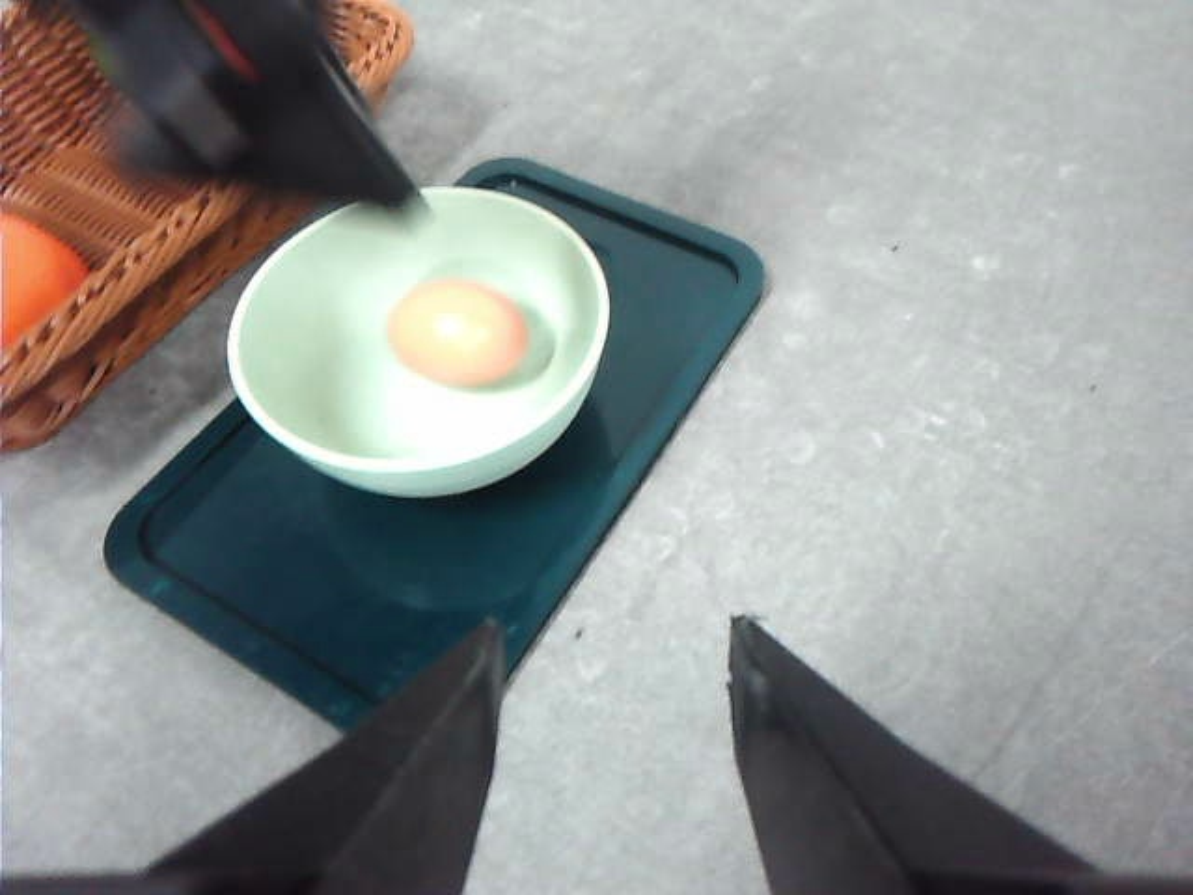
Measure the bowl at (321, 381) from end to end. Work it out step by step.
Actual size ≈ 12.8 cm
Edges: (250, 280), (588, 393)
Apparent size = √((588 - 250)² + (393 - 280)²) = 356 px
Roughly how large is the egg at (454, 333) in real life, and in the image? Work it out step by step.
Actual size ≈ 5.5 cm
Edges: (388, 333), (528, 333)
Apparent size = 528 - 388 = 140 px
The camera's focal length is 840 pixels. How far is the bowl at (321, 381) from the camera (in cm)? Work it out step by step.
Distance = focal length · actual size / apparent size = 840 · 12.8 / 356 = 30.2 cm
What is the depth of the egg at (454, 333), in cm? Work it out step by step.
Distance = focal length · actual size / apparent size = 840 · 5.5 / 140 = 33.0 cm
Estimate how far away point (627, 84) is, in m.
0.474
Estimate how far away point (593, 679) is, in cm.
29.2
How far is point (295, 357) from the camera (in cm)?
31.5
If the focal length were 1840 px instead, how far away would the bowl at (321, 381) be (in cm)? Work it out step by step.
Distance = focal length · actual size / apparent size = 1840 · 12.8 / 356 = 66.2 cm
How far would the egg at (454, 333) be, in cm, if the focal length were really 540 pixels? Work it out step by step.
Distance = focal length · actual size / apparent size = 540 · 5.5 / 140 = 21.2 cm
